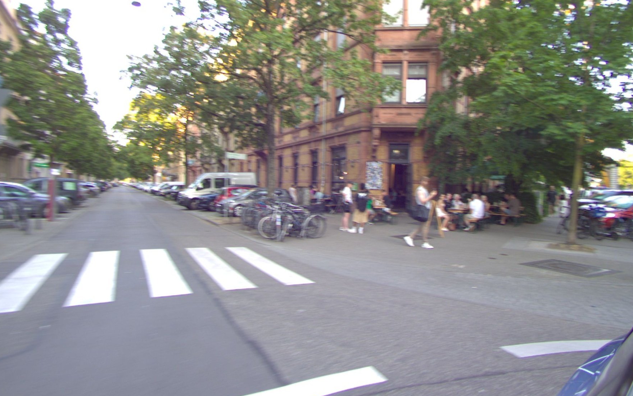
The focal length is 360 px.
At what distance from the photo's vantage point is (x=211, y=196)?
21.0 m

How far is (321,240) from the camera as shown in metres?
10.4

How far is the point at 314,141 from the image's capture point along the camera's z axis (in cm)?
2292

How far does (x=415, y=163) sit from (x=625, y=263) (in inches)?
438

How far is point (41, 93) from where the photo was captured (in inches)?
770

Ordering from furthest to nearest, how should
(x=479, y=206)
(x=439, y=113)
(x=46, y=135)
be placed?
1. (x=46, y=135)
2. (x=439, y=113)
3. (x=479, y=206)

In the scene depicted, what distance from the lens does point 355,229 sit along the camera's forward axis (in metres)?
12.3

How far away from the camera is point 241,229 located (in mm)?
12595

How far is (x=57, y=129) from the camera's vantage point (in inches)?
940

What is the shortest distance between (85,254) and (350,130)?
1447 centimetres

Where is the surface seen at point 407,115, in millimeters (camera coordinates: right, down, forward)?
(4363, -3826, 17316)

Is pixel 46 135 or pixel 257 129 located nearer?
pixel 257 129

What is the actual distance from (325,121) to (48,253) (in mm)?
16743

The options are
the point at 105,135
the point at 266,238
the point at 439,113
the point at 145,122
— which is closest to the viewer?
the point at 266,238

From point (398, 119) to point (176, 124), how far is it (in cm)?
2782

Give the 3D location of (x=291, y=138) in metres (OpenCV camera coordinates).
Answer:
(-1.86, -4.22, 26.14)

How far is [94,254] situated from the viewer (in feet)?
24.1

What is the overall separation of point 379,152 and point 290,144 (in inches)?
368

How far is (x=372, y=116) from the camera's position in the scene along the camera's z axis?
1846cm

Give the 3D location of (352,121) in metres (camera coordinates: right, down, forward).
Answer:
(1.96, -4.00, 19.33)

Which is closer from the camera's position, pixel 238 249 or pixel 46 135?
pixel 238 249

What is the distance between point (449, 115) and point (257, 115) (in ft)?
29.0

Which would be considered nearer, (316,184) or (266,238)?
(266,238)
